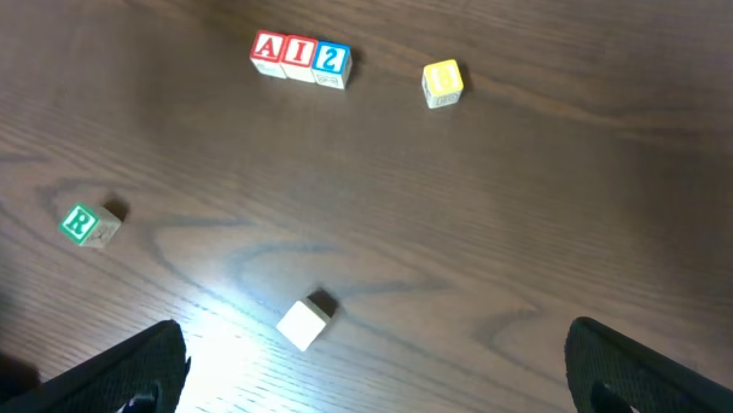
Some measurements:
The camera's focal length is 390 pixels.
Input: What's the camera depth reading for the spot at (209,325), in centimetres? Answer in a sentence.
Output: The range from the camera to the spot at (209,325) is 36.1 centimetres.
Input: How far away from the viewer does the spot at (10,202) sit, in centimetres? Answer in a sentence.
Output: The distance from the camera to the spot at (10,202) is 39.2 centimetres.
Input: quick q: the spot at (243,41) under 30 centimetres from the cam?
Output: no
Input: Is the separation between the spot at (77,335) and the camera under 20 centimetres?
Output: no
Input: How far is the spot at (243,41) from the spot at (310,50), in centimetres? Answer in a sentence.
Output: distance from the spot at (243,41) to the spot at (310,50) is roughly 9.0 centimetres
